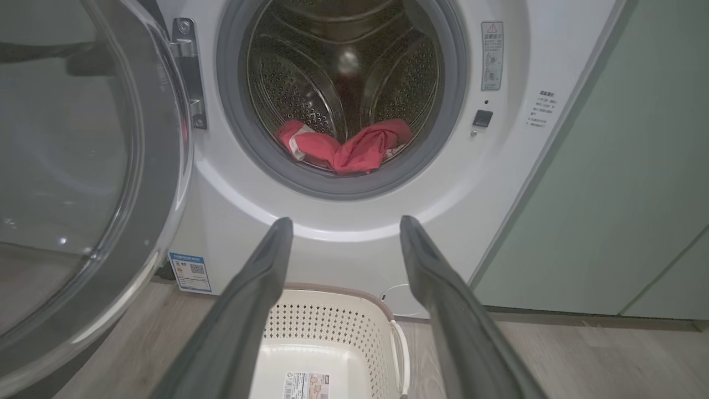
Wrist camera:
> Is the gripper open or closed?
The gripper is open.
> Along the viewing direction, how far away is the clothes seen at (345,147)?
~0.522 m
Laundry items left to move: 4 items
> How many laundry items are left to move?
4 items
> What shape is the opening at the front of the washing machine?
The opening is round.
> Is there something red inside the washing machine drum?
Yes, there is red fabric inside the drum.
